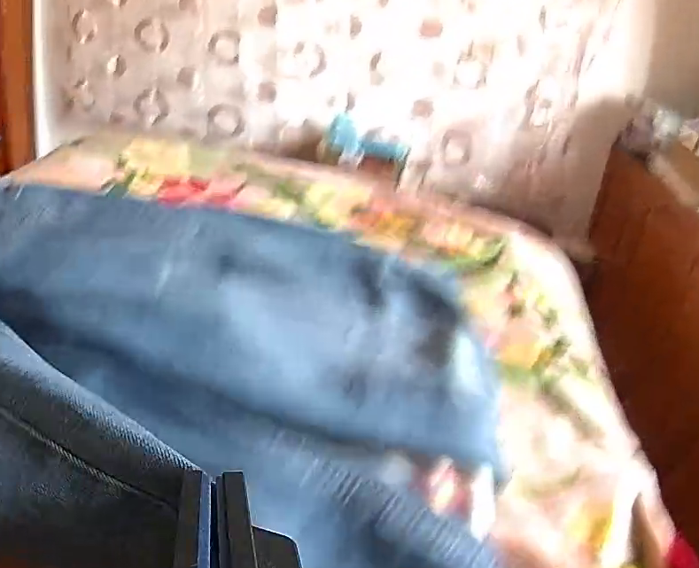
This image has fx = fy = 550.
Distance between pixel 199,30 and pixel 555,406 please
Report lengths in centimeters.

182.4 cm

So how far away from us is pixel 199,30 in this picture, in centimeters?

194.5 cm

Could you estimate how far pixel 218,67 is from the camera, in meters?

2.010 m

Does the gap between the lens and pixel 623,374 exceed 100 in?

No

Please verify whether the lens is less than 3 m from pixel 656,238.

Yes

